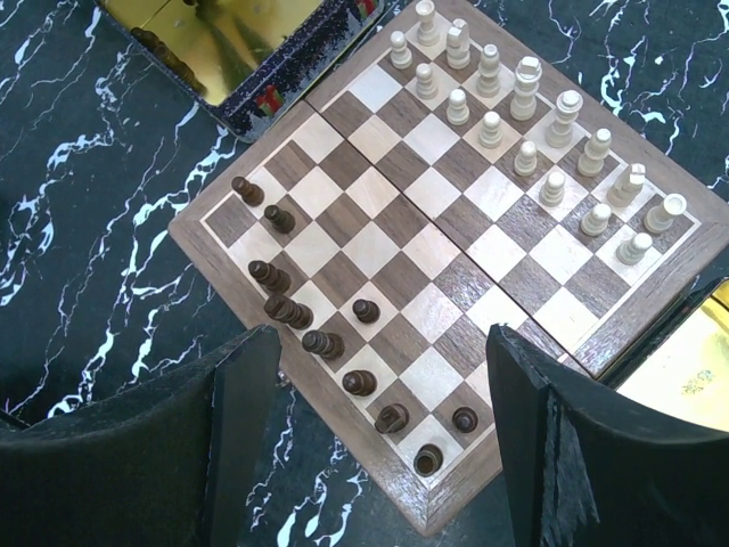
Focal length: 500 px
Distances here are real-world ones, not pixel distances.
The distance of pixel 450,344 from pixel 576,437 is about 246mm.
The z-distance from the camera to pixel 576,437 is 72mm.
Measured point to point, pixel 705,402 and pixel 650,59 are 252mm apart.
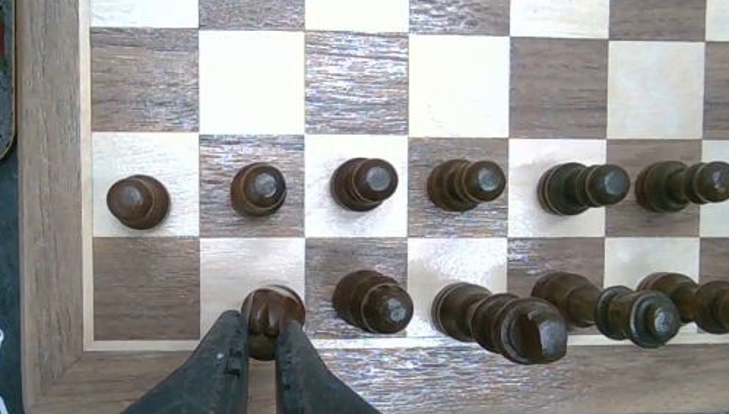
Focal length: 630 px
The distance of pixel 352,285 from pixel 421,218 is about 30mm.
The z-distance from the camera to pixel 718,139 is 211mm.
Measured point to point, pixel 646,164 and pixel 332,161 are 96mm apart.
